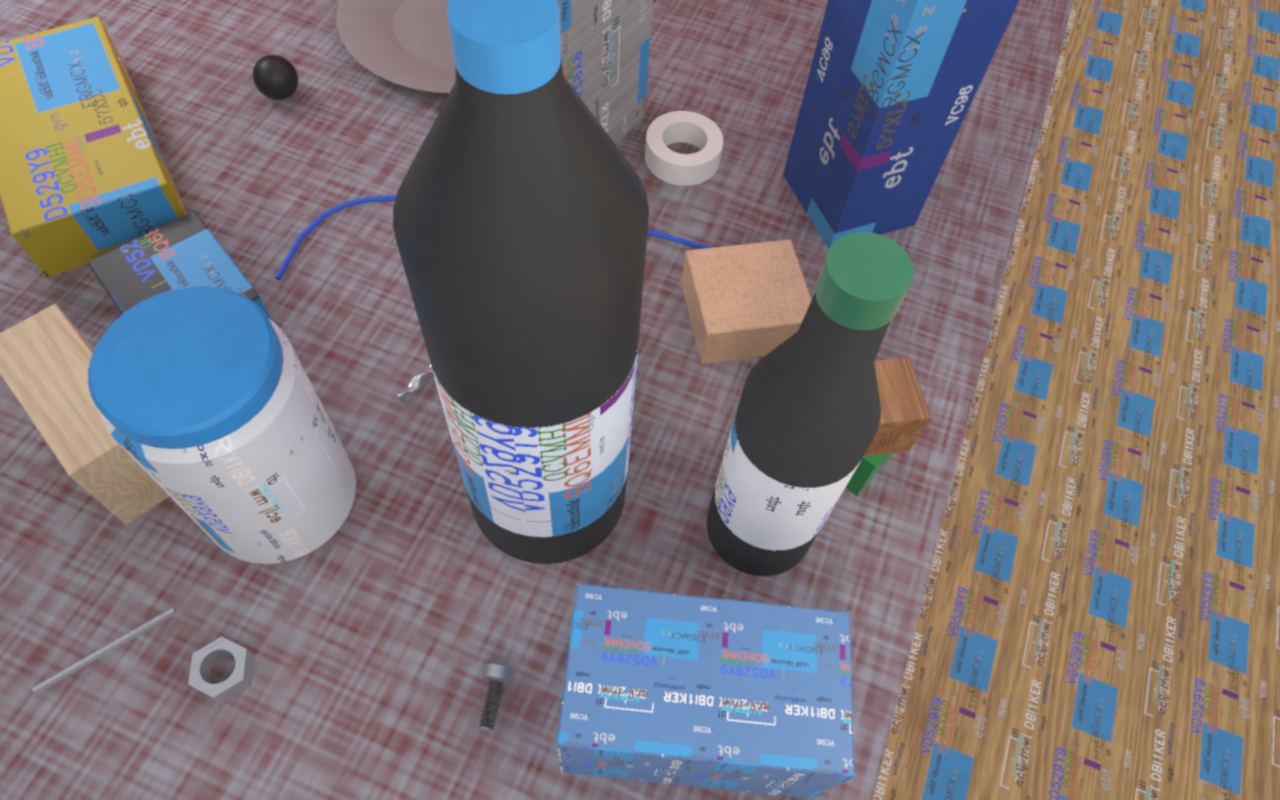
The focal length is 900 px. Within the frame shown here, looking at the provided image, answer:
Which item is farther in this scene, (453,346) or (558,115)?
(453,346)

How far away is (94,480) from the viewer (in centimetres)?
44.8

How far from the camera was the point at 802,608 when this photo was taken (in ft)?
1.32

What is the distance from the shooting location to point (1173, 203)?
175.1 cm

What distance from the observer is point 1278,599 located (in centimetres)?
134.5

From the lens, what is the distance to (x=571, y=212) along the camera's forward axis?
0.906 ft

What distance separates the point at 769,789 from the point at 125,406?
32.8 centimetres

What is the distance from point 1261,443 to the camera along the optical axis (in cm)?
148.3

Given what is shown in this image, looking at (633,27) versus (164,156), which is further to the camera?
(164,156)

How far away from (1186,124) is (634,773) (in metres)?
1.99

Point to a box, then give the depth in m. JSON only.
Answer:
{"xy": [743, 298], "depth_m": 0.543}

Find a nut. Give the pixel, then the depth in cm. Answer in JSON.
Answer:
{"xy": [210, 658], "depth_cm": 44.6}

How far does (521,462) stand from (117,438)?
0.553ft

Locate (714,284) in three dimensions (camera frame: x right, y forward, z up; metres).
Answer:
(0.046, 0.548, 0.071)

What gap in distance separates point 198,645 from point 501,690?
0.518ft

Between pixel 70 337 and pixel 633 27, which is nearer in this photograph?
pixel 70 337

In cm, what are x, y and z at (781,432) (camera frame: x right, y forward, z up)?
(5.8, 36.7, -1.3)

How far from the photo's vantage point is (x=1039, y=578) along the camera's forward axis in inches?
52.89

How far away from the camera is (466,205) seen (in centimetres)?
27.1
